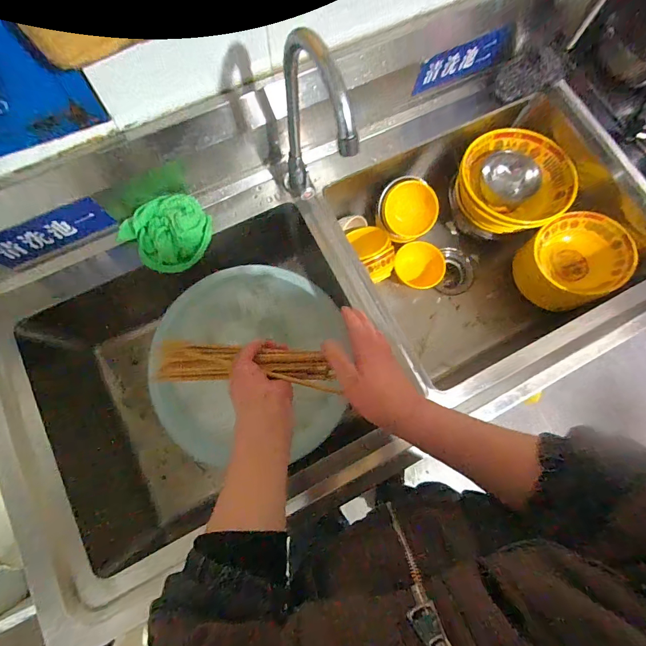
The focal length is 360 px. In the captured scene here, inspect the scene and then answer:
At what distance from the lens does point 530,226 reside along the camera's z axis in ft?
2.367

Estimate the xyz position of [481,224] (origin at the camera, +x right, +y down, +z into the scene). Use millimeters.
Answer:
(337, -209, 774)

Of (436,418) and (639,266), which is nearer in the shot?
(436,418)

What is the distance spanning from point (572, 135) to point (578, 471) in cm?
72.9

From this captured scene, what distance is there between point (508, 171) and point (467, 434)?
0.640 meters

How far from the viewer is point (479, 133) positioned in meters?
0.743

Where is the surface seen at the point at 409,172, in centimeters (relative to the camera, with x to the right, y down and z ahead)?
(18.1, -31.5, 75.8)

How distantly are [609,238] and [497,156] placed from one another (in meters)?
0.269

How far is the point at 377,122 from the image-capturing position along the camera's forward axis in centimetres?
66.6

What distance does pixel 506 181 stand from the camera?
767mm

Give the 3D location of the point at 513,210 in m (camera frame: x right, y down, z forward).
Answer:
(0.409, -0.241, 0.779)

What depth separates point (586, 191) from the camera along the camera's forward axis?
29.35 inches

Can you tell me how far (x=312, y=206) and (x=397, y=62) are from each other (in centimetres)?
26.5

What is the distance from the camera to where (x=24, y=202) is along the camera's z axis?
2.288 feet

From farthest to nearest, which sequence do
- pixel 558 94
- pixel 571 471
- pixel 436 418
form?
pixel 558 94 → pixel 436 418 → pixel 571 471

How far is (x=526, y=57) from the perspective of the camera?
26.43 inches

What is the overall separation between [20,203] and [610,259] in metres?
1.133

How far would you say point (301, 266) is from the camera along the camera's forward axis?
0.819 m

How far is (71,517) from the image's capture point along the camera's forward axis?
52.0 centimetres

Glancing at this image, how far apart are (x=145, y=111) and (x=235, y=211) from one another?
18.9 centimetres

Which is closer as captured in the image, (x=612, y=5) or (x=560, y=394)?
(x=612, y=5)

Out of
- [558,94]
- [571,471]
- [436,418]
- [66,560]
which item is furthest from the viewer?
[558,94]

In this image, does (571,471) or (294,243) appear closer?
(571,471)
